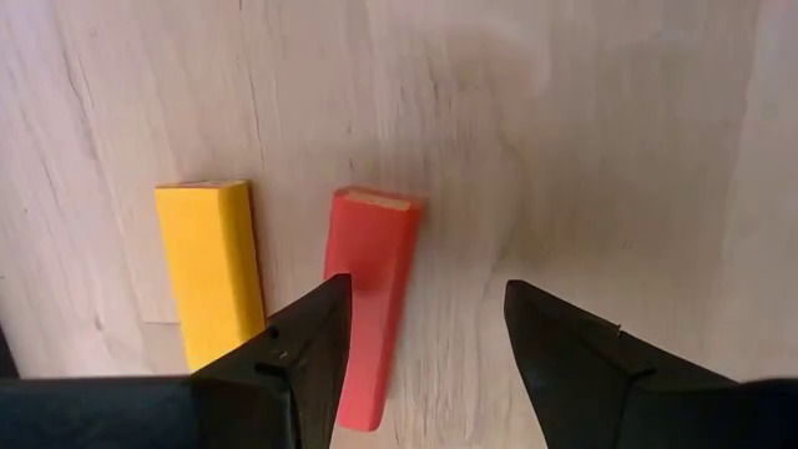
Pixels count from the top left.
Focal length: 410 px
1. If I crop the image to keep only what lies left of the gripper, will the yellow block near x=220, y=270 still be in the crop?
yes
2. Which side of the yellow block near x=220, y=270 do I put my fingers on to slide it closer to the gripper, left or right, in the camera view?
left
